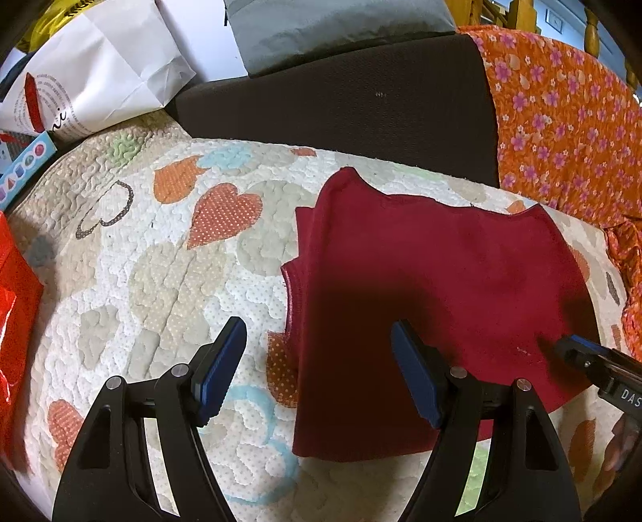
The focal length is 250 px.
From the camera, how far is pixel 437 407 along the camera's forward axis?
2.38 inches

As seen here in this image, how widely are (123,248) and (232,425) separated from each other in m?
0.23

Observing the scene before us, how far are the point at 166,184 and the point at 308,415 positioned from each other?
12.92 inches

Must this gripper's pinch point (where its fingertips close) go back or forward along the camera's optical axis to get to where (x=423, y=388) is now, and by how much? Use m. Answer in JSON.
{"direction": "back", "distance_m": 0.058}

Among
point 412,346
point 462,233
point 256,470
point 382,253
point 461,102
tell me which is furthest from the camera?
point 461,102

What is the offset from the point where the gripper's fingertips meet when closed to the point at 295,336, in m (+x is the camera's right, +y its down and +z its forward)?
(-0.015, 0.017, 0.039)

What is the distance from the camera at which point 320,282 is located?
0.17m

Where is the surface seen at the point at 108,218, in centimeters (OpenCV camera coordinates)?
(-29.0, -6.2, 24.7)

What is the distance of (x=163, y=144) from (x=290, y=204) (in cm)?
31.7

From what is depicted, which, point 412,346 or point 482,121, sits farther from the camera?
point 482,121

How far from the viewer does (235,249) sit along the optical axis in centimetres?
23.4

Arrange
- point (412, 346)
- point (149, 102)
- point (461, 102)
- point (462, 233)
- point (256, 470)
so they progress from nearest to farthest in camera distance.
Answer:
point (412, 346), point (256, 470), point (462, 233), point (461, 102), point (149, 102)

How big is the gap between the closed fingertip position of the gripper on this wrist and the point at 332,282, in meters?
0.05

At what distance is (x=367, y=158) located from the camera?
354mm

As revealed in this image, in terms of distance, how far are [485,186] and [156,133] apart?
2.105ft

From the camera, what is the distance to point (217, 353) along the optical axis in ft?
0.27

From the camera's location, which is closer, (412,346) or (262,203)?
(412,346)

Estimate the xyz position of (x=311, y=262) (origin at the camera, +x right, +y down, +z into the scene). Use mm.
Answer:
(-5, -1, 182)

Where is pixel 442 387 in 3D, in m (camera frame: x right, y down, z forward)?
(0.040, 0.040, 0.065)

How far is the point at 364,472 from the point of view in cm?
12.7

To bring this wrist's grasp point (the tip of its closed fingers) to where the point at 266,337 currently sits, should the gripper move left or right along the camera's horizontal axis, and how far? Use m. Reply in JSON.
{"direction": "left", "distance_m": 0.041}

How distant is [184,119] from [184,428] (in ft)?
1.71

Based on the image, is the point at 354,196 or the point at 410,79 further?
the point at 410,79

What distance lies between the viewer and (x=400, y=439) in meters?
0.12

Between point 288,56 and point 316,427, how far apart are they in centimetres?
45.5

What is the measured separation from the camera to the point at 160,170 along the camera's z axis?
0.30 m

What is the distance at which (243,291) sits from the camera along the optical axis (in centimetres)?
21.1
